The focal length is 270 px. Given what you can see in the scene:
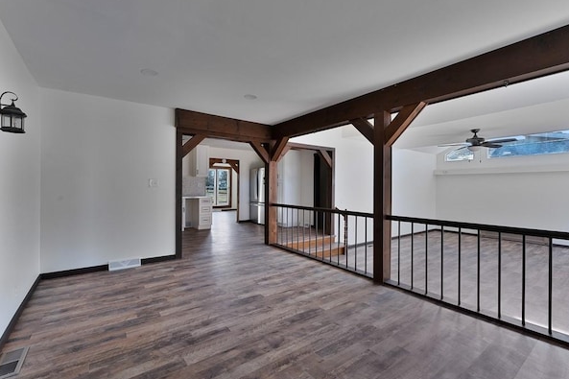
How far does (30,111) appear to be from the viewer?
2.88 metres

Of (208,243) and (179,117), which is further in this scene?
(208,243)

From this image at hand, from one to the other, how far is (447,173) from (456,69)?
7226 millimetres

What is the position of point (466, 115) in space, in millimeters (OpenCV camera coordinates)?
(3006, -1223, 4506)

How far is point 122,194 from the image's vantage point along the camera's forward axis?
389cm

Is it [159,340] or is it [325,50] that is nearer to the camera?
[159,340]

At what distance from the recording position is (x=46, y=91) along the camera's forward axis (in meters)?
3.34

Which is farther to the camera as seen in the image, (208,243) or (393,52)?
(208,243)

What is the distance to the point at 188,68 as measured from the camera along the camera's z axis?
2828 mm

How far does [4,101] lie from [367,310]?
3734 millimetres

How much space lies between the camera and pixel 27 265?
2728mm

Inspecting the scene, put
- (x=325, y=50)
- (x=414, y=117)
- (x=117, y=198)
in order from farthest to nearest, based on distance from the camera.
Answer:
(x=117, y=198), (x=414, y=117), (x=325, y=50)

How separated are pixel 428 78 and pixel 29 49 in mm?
3962

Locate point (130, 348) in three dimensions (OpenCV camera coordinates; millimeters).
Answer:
(-1153, 1192, 1946)

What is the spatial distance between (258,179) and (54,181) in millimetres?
5845

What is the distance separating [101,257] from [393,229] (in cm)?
716

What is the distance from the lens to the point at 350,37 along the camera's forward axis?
7.45 ft

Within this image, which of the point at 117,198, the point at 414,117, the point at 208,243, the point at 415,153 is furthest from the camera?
the point at 415,153

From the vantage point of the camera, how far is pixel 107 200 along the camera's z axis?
378 centimetres

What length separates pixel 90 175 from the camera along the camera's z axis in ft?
12.0

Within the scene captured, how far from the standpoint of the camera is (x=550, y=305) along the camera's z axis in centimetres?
218

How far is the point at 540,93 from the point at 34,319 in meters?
6.18

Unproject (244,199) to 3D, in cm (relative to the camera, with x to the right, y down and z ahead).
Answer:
(-141, 33, 914)
